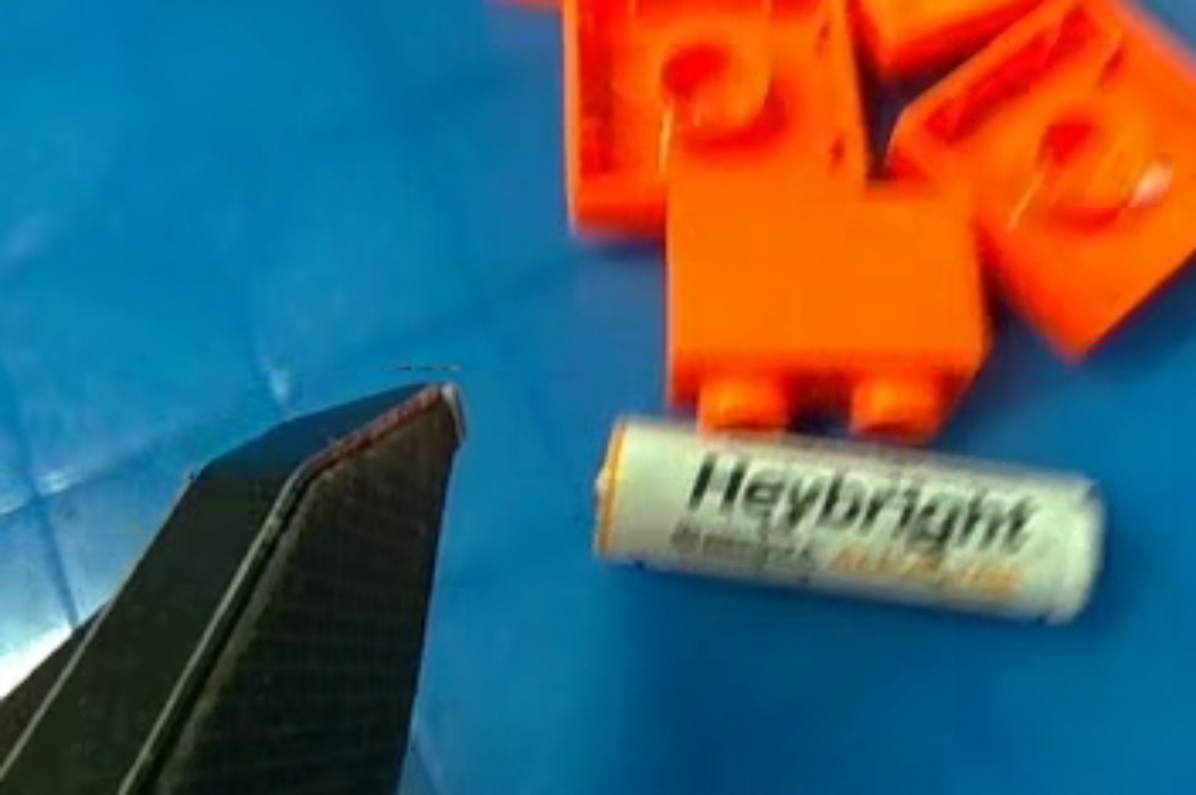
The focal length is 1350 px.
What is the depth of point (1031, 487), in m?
0.13
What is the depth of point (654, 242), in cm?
15.0
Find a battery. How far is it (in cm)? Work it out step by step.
Position in the image: (830, 518)
Endpoints: (598, 484), (1100, 553)
Size in the image = sqrt((1100 - 598)**2 + (553 - 484)**2) = 507 px
Actual size ~ 4.8 cm
Depth = focal length * actual size / size in the image = 1350 * 4.8 / 507 = 12.8 cm
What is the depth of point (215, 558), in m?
0.07
